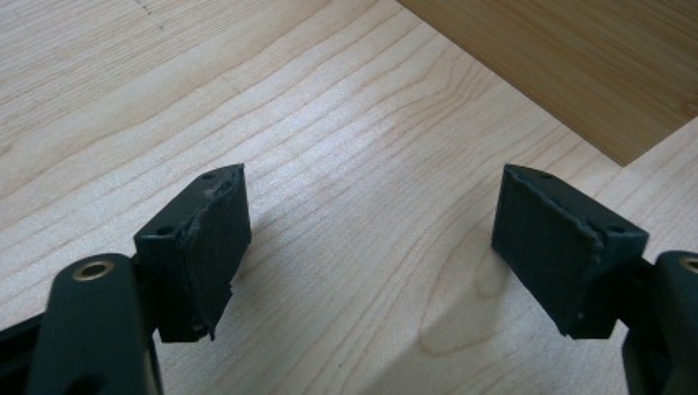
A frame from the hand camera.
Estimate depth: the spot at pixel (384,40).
0.136 m.

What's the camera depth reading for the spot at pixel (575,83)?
Maybe 0.109 m.

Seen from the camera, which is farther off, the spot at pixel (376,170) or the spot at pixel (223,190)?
That would be the spot at pixel (376,170).

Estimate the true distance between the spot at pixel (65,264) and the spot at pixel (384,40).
It's about 0.127 m.

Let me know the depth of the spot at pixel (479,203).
That's 0.108 m.

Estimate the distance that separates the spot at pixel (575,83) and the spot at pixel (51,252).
About 0.161 m apart.

